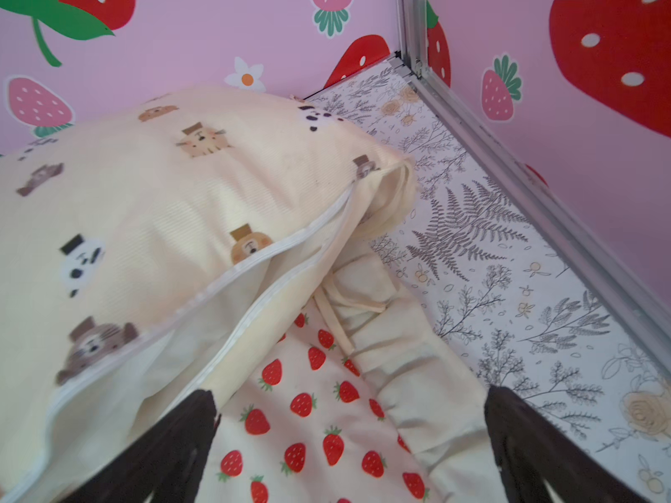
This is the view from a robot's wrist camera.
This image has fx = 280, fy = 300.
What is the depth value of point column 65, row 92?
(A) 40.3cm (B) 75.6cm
A
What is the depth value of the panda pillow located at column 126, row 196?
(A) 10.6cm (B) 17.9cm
B
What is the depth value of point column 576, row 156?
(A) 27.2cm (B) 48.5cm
A
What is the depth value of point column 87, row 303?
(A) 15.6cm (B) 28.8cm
A
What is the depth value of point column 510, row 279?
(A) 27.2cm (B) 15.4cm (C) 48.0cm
A
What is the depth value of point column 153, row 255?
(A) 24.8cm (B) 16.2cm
B
